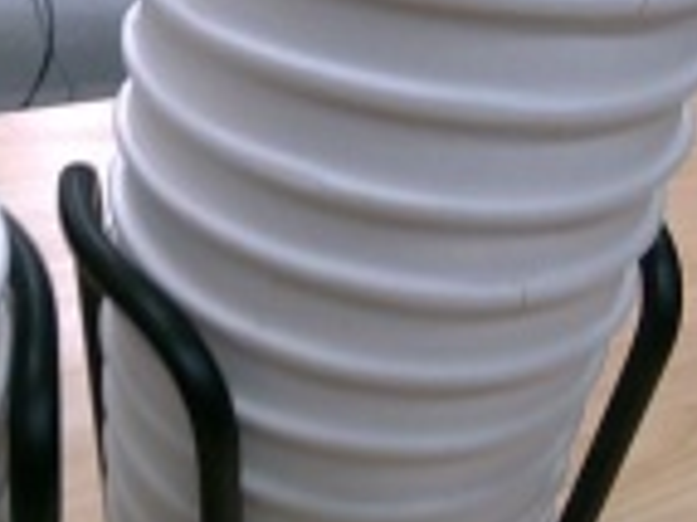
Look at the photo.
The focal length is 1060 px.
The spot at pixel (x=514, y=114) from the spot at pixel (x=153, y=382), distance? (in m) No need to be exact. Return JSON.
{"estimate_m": 0.07}
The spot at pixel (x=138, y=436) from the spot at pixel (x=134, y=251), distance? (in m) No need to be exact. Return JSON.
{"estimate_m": 0.04}
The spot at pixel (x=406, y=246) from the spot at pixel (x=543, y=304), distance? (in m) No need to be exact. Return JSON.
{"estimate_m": 0.02}
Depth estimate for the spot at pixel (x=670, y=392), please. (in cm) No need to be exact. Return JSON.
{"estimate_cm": 35}
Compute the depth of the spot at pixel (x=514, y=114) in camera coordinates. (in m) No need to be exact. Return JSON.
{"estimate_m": 0.13}
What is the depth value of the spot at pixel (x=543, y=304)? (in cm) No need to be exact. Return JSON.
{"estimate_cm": 15}
